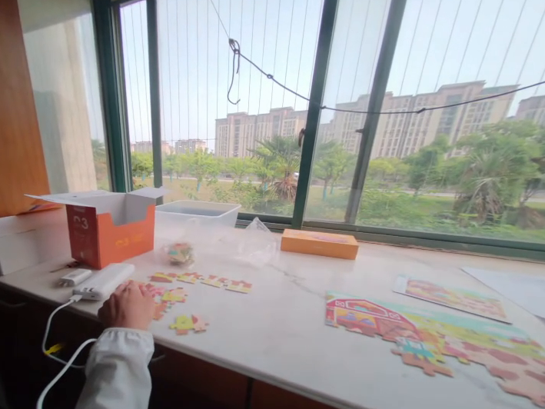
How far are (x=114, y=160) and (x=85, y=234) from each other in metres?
0.790

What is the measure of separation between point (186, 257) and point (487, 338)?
2.004 ft

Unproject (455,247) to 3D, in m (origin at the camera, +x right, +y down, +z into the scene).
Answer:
(0.627, 0.206, 1.040)

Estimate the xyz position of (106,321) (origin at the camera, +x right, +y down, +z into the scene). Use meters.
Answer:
(-0.258, 0.245, 0.324)

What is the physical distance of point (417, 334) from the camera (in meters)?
0.477

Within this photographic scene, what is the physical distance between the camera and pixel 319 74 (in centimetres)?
89.7

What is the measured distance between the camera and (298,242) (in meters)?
0.822

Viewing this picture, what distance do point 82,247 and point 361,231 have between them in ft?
3.236

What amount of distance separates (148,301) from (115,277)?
0.178 m

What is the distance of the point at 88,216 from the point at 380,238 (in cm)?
100.2

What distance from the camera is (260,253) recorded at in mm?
773

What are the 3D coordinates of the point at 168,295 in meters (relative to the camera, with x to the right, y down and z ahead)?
(-0.219, 0.258, 0.471)

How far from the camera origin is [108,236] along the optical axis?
545 mm

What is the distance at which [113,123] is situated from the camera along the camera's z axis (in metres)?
1.056

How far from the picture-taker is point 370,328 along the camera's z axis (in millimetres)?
468

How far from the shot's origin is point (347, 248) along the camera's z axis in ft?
2.770

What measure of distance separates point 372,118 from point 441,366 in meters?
0.928

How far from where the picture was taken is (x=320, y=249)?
0.821m
